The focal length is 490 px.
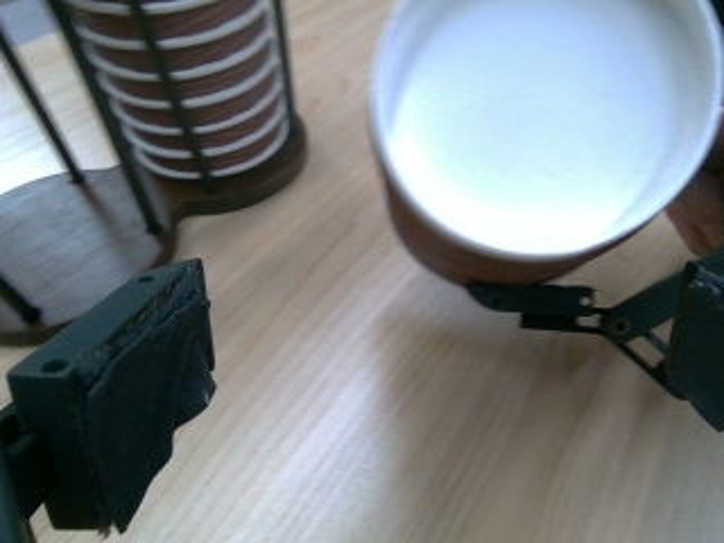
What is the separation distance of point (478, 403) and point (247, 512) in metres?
0.095

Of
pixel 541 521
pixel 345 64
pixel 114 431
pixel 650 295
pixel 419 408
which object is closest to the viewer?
pixel 114 431

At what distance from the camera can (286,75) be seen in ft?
0.891

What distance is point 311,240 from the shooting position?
258mm

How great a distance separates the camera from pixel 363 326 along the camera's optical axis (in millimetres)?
222

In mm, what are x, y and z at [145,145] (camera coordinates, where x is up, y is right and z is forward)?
(64, -110, 256)

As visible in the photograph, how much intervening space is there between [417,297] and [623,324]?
0.104 meters

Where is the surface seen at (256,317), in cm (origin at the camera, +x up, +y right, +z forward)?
(-2.1, -4.7, 22.7)

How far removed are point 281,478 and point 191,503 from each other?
3.2 centimetres

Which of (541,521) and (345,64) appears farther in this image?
(345,64)

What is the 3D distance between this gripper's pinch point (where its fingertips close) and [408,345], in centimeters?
10.8

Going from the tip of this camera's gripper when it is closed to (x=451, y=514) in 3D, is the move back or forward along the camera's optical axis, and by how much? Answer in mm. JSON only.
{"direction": "forward", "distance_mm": 58}

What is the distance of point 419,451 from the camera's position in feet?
0.604

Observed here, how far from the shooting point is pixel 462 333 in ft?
0.715

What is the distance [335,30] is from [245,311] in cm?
29.8

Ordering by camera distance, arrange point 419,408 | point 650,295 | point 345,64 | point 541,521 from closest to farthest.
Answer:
point 650,295 → point 541,521 → point 419,408 → point 345,64

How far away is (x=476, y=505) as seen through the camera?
0.559 feet

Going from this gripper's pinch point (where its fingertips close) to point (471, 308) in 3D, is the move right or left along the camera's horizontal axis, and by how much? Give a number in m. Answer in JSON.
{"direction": "right", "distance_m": 0.035}

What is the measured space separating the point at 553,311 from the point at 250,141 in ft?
0.583

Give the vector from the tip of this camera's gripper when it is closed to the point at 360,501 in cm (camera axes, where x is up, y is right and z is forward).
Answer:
(-7.9, -1.6, 6.3)

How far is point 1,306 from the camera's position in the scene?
22.0cm

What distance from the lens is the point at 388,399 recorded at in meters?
0.199

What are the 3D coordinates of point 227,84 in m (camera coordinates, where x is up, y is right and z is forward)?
(0.087, -0.062, 0.232)

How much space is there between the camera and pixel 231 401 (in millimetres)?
200

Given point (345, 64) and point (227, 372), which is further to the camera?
point (345, 64)

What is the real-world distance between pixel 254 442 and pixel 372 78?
28.0 cm

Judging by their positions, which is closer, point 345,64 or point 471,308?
point 471,308
